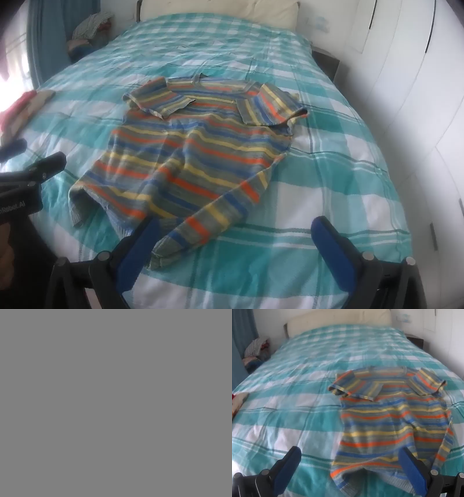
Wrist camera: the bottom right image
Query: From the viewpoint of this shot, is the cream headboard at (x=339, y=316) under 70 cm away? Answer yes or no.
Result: no
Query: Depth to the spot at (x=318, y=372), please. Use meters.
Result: The spot at (x=318, y=372) sits about 0.553 m away.
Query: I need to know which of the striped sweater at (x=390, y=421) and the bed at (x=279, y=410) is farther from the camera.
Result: My answer is the bed.
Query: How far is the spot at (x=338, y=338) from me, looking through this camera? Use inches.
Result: Close to 49.9 in.
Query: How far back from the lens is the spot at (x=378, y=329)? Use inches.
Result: Maybe 51.3 in.
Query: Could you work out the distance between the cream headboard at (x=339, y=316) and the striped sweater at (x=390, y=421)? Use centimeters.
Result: Best guess: 171.9 cm.
